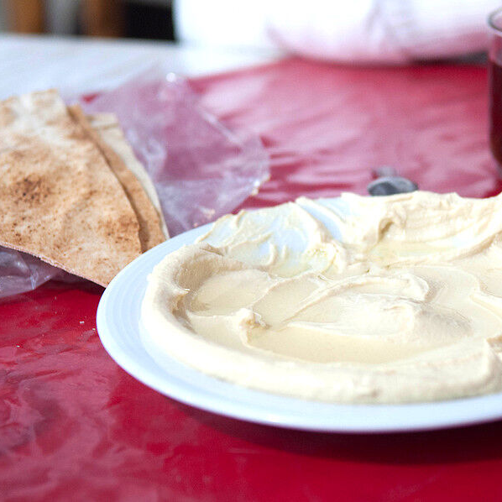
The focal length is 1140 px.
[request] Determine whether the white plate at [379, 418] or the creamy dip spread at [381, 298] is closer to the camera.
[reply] the white plate
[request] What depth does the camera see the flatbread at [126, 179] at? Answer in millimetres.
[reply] 562 millimetres from the camera.
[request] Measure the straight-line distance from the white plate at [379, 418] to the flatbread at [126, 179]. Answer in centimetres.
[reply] Roughly 23.6 centimetres in a straight line.
